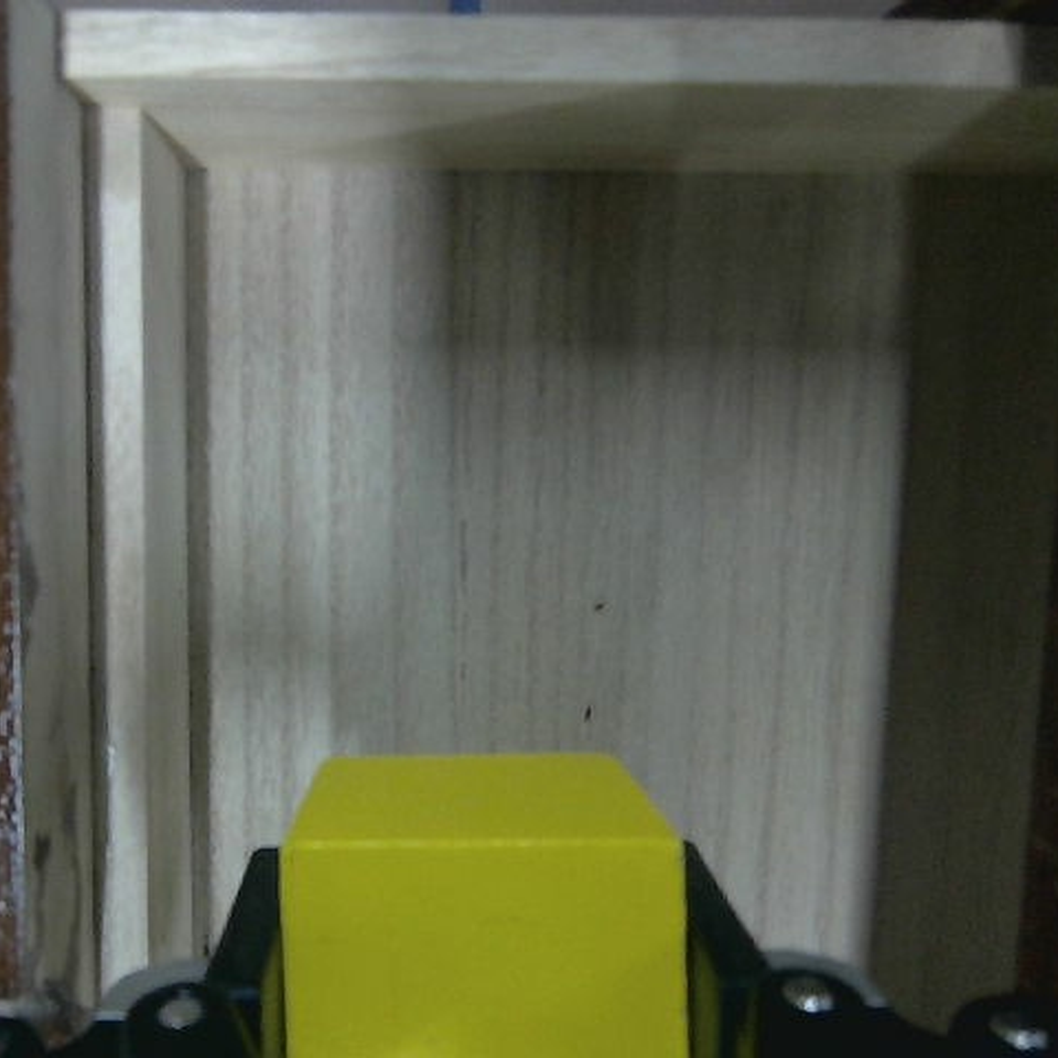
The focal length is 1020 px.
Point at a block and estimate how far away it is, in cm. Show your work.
Position in the image: (483, 904)
Edges: (283, 905), (684, 905)
Apparent size = 684 - 283 = 401 px
Physical size ≈ 4.9 cm
Depth = focal length · physical size / apparent size = 1020 · 4.9 / 401 = 12.5 cm
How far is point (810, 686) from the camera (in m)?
0.21
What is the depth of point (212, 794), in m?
0.21
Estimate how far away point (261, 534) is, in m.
0.21
